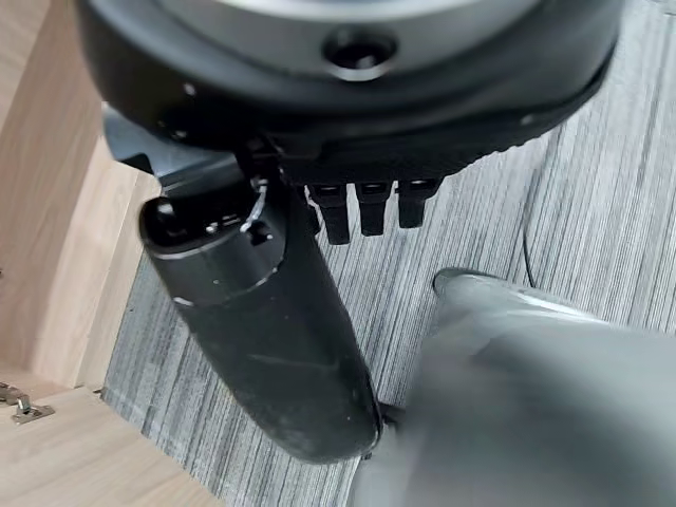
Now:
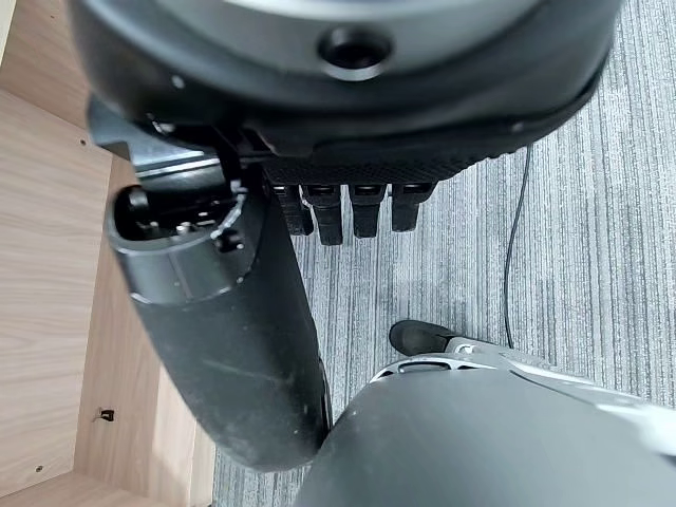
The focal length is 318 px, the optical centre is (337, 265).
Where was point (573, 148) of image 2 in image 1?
hidden
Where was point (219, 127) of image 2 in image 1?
on the gripper
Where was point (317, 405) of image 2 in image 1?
on the gripper
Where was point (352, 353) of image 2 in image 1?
hidden
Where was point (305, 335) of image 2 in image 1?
on the gripper
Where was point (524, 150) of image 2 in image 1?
hidden
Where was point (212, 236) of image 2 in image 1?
moved
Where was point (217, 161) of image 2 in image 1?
moved
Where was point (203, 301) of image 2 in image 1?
moved
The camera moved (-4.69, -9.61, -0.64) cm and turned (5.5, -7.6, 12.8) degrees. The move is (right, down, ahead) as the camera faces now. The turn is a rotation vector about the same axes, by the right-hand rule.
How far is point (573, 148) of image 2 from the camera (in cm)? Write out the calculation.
Match in image 1: hidden, so can't triangulate
Depth by eye ≈ 54.1 cm
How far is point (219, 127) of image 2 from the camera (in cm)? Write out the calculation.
Match in image 1: it moves with the camera, so can't triangulate
Depth by eye ≈ 5.2 cm
